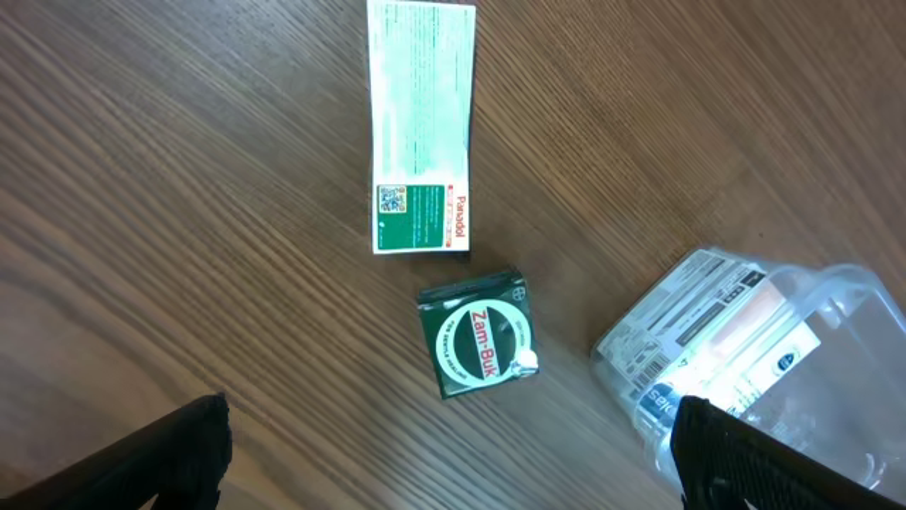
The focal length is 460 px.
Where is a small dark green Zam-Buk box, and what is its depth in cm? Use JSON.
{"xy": [476, 316], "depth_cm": 25.5}
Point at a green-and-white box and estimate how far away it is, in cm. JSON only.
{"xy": [419, 33], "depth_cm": 21.3}
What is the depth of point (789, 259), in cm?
31.3
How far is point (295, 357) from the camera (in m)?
0.274
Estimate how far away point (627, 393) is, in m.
0.255
